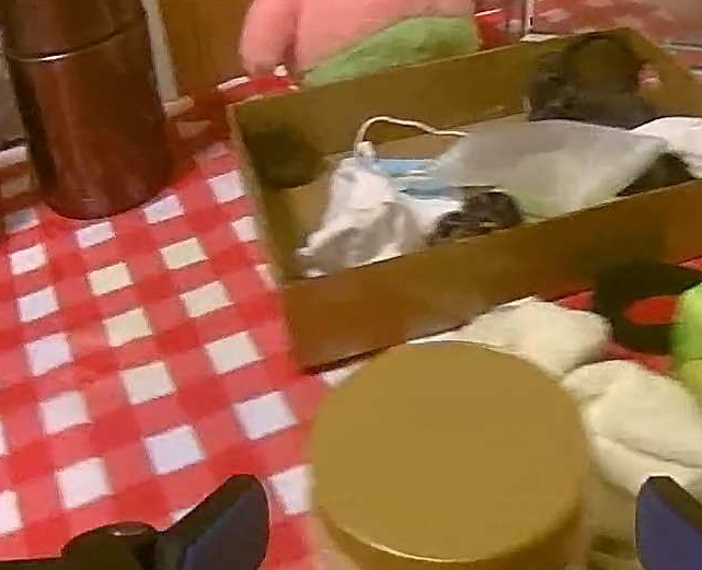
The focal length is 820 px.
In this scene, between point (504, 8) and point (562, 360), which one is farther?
point (504, 8)

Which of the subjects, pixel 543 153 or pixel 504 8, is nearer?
pixel 543 153

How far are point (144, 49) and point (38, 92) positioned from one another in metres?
0.085

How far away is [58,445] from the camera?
451mm

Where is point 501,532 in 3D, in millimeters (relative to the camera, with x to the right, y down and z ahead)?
(44, 74, 235)

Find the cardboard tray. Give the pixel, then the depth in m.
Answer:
(543, 246), 0.461 m

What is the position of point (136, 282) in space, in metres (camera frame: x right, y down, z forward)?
(-0.150, -0.002, 0.558)

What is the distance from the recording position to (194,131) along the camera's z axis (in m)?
0.702

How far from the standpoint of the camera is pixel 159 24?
72.8 cm

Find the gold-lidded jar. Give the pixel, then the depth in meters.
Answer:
(450, 465), 0.255 meters

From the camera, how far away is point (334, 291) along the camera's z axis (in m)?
0.444

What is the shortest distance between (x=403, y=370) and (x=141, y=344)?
0.269 m

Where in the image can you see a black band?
[642, 295]

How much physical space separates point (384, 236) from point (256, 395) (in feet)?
0.399

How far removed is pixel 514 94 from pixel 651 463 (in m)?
0.387

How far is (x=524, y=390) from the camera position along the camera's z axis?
0.904 ft

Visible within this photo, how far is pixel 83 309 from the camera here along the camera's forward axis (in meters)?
0.541

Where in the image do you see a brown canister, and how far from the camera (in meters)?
(83, 71), 0.546 meters

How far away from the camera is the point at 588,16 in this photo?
0.700 meters

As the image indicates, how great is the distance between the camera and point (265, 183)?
608 mm

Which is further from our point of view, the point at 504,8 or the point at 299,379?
the point at 504,8
